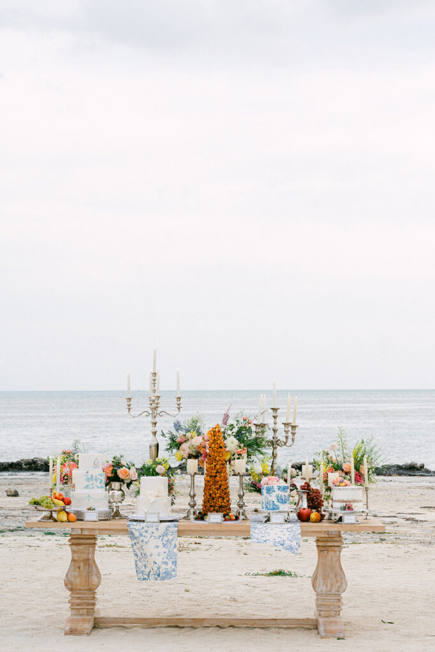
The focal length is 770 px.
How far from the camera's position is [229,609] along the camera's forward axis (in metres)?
7.14

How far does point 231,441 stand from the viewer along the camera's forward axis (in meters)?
6.23

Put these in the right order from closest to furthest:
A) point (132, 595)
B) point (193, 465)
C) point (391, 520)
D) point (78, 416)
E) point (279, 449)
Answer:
point (193, 465) → point (132, 595) → point (391, 520) → point (279, 449) → point (78, 416)

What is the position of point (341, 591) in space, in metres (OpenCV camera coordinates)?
(1.01, 2.16, 6.25)

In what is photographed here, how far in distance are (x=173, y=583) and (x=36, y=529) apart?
5.21 m

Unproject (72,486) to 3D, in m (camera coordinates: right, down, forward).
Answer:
(-1.24, 1.37, 6.56)

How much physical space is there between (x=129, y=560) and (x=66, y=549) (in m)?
1.36

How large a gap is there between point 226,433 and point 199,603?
2.07 meters

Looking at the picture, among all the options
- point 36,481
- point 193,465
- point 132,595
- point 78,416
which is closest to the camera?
point 193,465

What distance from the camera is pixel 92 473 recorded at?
20.4 ft

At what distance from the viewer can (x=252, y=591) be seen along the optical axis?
26.1ft

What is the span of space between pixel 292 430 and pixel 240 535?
3.41ft

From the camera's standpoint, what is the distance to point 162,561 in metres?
5.85

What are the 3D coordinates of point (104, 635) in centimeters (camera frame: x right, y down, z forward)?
(-90, 249, 618)

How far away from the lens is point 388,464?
30406 mm

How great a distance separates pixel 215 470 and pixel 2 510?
994 cm

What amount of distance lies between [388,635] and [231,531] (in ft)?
5.49

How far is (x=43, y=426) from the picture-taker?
55906 mm

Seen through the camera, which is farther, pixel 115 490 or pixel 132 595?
pixel 132 595

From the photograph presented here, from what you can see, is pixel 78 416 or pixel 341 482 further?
pixel 78 416

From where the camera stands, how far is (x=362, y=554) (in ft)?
33.6

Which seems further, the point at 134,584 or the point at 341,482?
the point at 134,584

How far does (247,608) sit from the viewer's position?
7.20m
